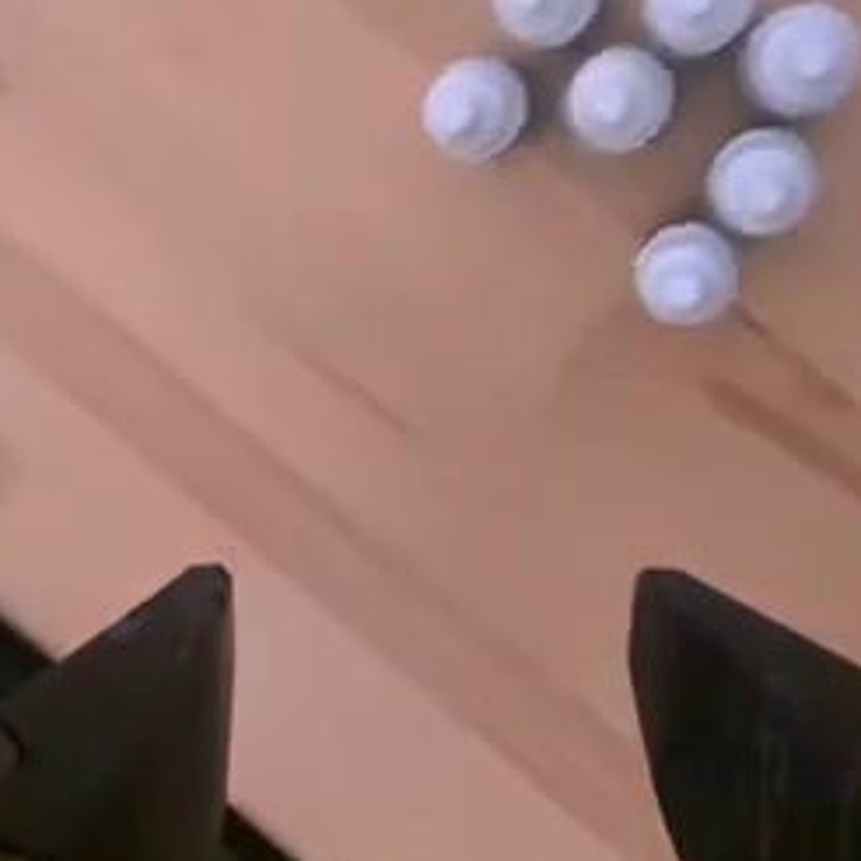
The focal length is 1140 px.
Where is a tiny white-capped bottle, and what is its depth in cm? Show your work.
Location: (796, 68)
Edge pixels: (803, 5), (803, 117)
Size in pixels = 117 − 5 = 112 px
True size ≈ 1.7 cm
Depth = focal length × true size / size in pixels = 1140 × 1.7 / 112 = 17.3 cm
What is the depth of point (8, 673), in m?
0.311
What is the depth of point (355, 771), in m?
0.291
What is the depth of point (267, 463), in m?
0.272
